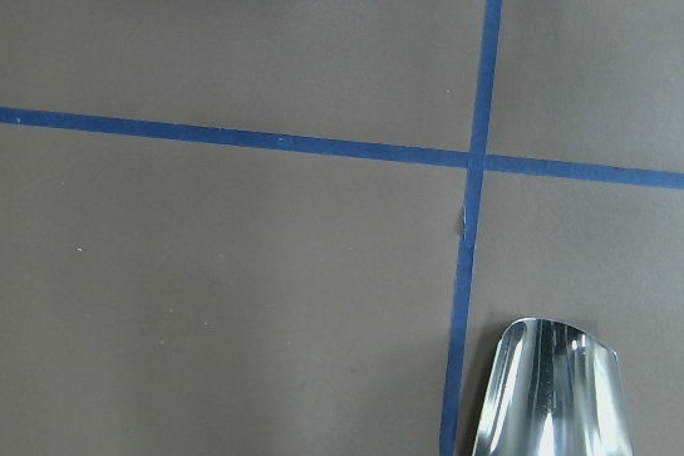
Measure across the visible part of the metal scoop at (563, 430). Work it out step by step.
True span ≈ 8.9 cm
Opposite edges: (478, 430), (628, 430)
Span in the image = 628 - 478 = 150 px
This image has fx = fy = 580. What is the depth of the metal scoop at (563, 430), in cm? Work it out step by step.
Distance from the camera = focal length × true span / span in the image = 580 × 8.9 / 150 = 34.4 cm
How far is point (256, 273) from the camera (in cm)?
36.0
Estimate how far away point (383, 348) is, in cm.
35.9
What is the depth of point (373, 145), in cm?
35.7
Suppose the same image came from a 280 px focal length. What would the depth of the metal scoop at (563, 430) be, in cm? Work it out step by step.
Distance from the camera = focal length × true span / span in the image = 280 × 8.9 / 150 = 16.6 cm
